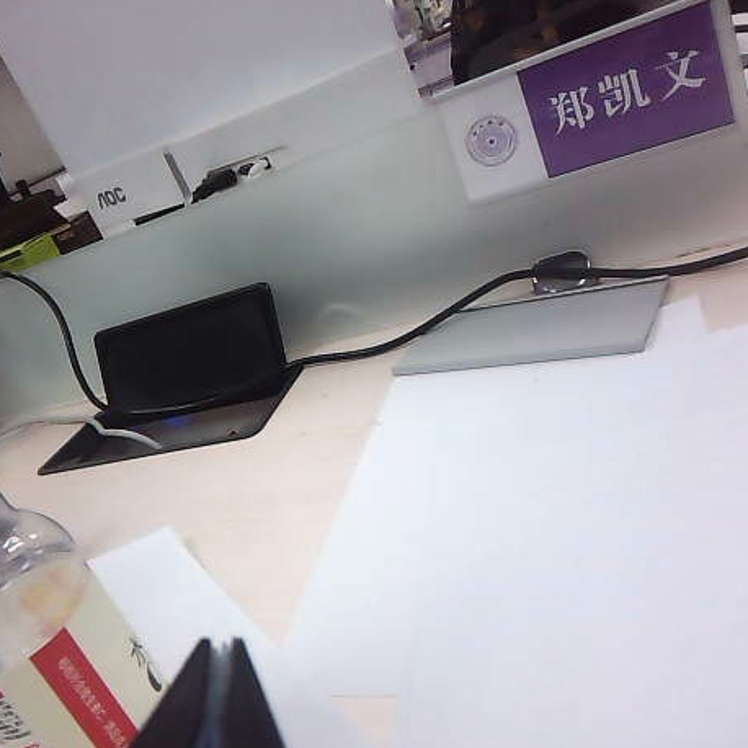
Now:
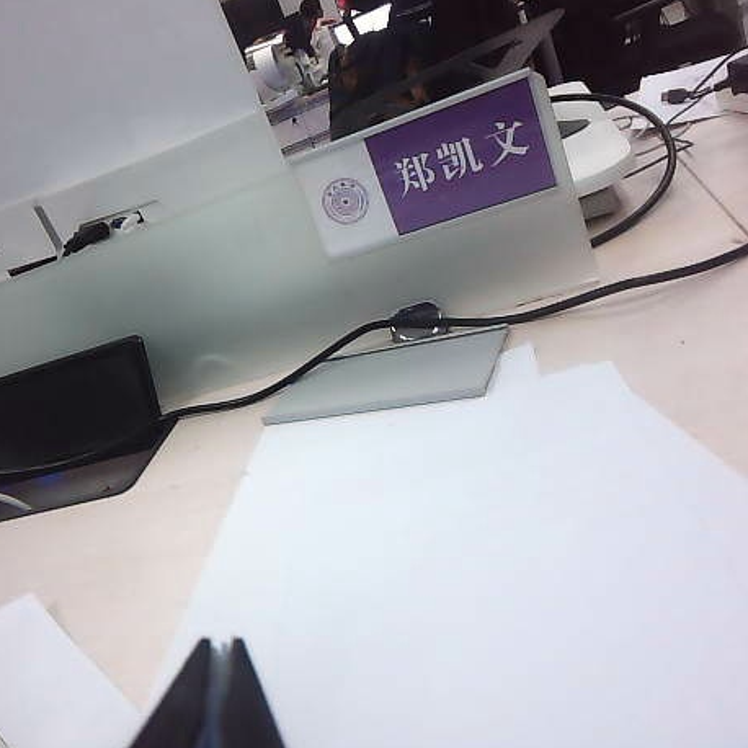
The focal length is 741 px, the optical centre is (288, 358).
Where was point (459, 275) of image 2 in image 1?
[613, 222]
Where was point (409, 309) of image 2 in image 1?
[553, 259]
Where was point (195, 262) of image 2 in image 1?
[326, 207]
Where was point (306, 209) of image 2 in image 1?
[447, 151]
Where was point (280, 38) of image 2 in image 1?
out of view
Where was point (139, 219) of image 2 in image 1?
[267, 165]
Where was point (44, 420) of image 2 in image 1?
[173, 364]
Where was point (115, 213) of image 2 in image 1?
[242, 159]
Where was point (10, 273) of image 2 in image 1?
[137, 222]
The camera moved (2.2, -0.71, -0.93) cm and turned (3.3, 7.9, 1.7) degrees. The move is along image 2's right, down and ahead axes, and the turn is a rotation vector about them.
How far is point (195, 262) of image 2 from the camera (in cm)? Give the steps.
In image 1: (326, 207)
Lens distortion: small
Without the rotation = (326, 207) rotated by (-3.3, -7.9, -1.7) degrees = (220, 251)
Parallax in x = 220 − 195 = 25 px
Pixels from centre = 220 − 288 = -68 px
Depth = (focal length × move right − pixels from centre × move ahead) ÷ parallax = (741 × 2.2 − (-68) × (-0.93)) ÷ 25 = (1630.2 − 63.24) ÷ 25 = 1566.96 ÷ 25 = 62.7 cm
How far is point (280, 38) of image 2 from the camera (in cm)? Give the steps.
In image 1: out of view, so can't triangulate
Depth by eye ≈ 348.7 cm
